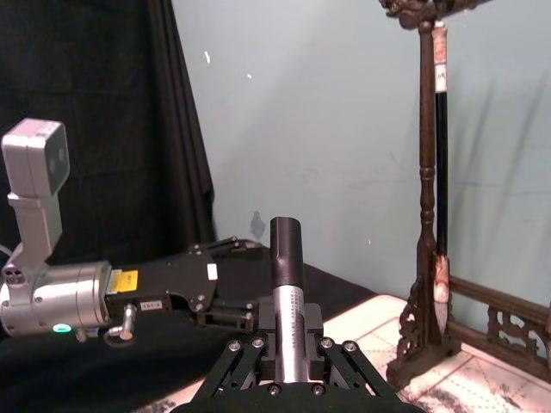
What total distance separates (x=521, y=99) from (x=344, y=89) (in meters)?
0.23

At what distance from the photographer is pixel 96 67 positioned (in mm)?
805

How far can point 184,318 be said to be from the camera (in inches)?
19.65

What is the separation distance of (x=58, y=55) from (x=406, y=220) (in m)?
0.81

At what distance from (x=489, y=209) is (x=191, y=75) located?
79.0 centimetres

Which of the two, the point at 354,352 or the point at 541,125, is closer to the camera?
the point at 354,352

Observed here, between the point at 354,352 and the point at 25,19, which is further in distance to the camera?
the point at 25,19

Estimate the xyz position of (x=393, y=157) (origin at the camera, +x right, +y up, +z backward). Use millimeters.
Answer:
(160, 67, -454)

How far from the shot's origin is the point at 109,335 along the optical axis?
0.28 m

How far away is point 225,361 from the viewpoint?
126 mm

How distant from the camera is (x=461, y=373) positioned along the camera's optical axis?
0.33m

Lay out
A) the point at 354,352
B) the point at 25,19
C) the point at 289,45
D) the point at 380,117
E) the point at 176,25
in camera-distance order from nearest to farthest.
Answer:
the point at 354,352, the point at 380,117, the point at 289,45, the point at 25,19, the point at 176,25

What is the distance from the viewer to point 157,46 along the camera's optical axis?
0.85 metres

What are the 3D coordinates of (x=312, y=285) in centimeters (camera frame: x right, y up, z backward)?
(6.5, -13.0, -56.2)

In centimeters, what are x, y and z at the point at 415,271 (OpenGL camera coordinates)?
(19.1, -8.8, -45.6)

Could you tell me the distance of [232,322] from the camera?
0.29 metres

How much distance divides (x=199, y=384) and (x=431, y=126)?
13.50 inches

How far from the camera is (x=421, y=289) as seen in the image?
0.32 m

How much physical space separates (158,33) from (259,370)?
92.2cm

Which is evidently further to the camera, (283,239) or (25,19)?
(25,19)

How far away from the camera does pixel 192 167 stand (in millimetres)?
902

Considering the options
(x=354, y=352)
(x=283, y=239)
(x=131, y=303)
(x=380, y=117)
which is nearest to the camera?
(x=354, y=352)

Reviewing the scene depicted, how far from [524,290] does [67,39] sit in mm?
962
